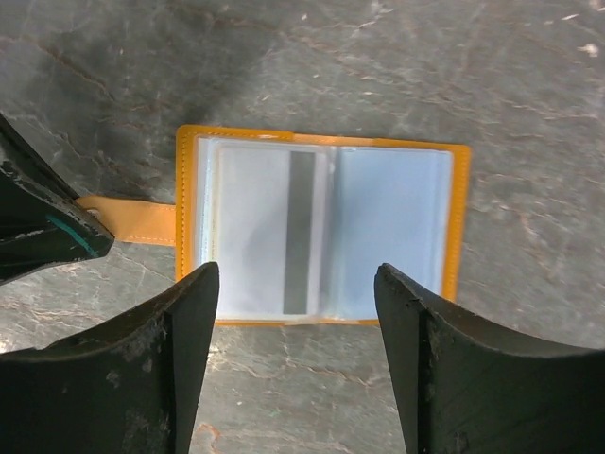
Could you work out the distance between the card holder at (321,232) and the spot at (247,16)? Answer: I get 4.5 inches.
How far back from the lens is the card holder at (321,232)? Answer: 7.8 inches from the camera.
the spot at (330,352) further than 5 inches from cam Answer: yes
